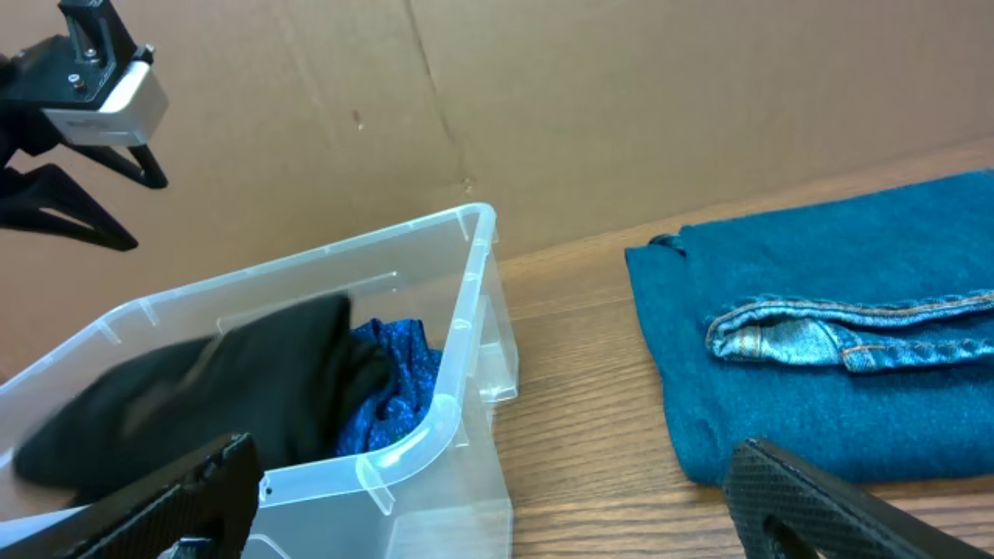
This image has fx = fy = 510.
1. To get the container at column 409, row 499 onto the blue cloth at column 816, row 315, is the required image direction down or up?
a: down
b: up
b
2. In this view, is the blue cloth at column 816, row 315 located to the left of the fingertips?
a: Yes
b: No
b
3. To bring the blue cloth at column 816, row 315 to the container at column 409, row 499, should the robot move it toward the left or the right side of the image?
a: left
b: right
a
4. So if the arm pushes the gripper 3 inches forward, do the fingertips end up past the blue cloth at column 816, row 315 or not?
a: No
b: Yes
a
